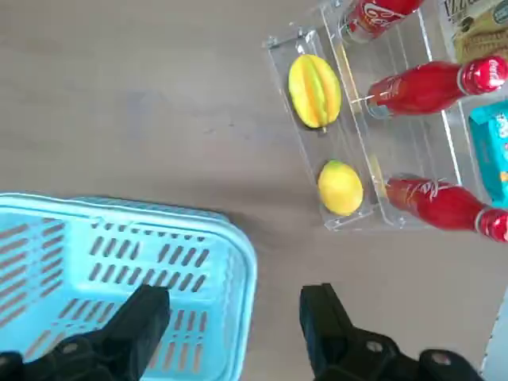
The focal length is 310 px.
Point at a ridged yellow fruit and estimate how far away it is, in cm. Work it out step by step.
Location: (313, 90)
Edge pixels: (314, 55), (314, 128)
Size in the image = 128 - 55 = 73 px
Physical size ≈ 10.1 cm
Depth = focal length * physical size / size in the image = 310 * 10.1 / 73 = 42.9 cm
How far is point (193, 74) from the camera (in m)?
0.470
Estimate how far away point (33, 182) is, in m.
0.485
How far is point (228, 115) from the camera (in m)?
0.484
